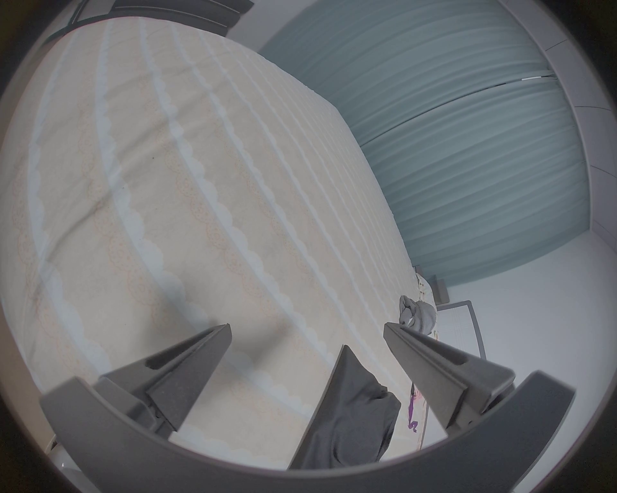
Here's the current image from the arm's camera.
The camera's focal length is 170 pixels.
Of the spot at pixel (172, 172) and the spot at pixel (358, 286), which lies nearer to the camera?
The spot at pixel (172, 172)
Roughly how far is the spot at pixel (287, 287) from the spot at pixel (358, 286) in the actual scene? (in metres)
About 0.192 m
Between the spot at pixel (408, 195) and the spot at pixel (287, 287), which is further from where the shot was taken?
The spot at pixel (408, 195)
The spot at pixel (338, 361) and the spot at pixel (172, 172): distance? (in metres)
About 0.309 m
